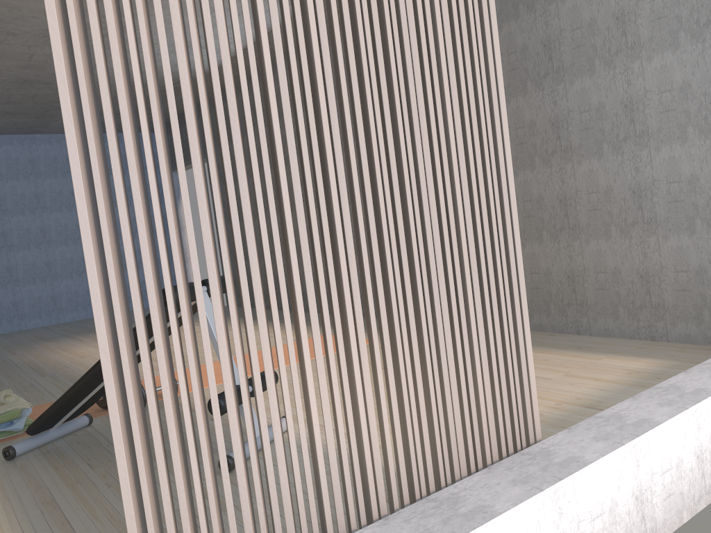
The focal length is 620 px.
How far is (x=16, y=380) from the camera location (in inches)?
195

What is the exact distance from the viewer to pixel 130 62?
6099 millimetres

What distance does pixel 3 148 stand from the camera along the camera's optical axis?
8.66 metres

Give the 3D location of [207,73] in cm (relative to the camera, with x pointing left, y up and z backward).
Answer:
(164, 214, -683)

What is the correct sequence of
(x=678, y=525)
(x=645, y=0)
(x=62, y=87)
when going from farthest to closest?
(x=645, y=0) > (x=678, y=525) > (x=62, y=87)

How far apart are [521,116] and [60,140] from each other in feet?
24.3

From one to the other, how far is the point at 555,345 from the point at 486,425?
2433 mm

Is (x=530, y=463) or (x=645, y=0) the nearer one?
(x=530, y=463)

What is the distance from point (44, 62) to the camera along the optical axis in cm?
577

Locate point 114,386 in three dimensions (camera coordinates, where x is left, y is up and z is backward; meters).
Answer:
(0.41, -0.20, -1.04)

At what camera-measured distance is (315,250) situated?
129 centimetres

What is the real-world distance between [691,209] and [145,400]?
321 centimetres

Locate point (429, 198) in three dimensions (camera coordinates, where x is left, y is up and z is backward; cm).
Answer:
(-18, 16, -148)

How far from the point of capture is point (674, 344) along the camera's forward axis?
3504mm

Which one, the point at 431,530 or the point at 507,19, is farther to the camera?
the point at 507,19

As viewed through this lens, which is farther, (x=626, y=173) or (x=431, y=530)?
(x=626, y=173)

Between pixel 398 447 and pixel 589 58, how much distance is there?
123 inches

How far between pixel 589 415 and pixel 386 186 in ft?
5.47

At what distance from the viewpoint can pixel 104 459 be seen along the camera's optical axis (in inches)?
109

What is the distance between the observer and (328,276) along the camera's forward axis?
1.33m

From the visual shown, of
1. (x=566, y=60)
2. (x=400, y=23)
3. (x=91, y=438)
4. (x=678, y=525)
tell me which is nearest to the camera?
(x=400, y=23)

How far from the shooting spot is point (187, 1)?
113cm

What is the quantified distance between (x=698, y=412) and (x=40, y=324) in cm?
901
